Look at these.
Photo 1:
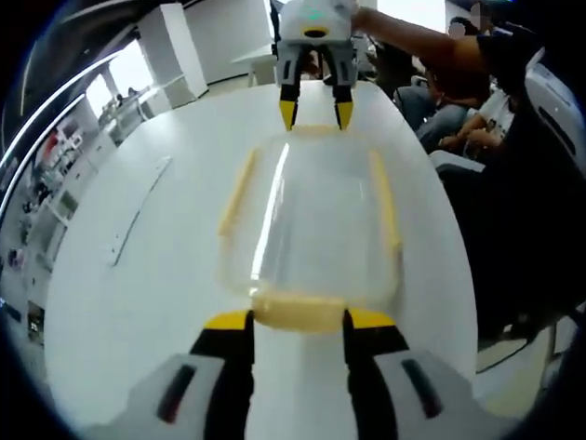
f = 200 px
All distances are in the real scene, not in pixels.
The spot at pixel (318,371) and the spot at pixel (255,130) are 45 cm apart.
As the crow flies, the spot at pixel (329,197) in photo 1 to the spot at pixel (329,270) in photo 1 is 10 cm.
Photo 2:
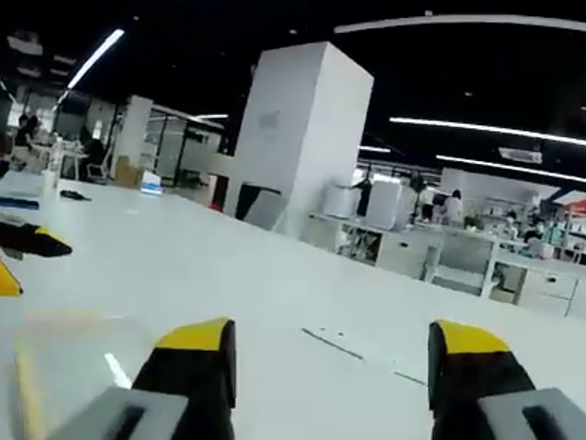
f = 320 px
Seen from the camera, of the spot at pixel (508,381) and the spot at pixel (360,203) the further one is the spot at pixel (360,203).
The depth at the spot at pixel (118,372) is 29 cm.
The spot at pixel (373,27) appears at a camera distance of 261 cm.
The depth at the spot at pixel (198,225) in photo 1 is 27 cm.
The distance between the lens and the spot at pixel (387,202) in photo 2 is 256 cm.
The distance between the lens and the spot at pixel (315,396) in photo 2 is 34 cm.
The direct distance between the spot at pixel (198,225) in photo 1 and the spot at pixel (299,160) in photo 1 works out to 19 cm.
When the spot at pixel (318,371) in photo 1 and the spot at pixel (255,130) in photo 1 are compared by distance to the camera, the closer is the spot at pixel (318,371) in photo 1.
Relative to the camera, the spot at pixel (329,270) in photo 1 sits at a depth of 21 cm.
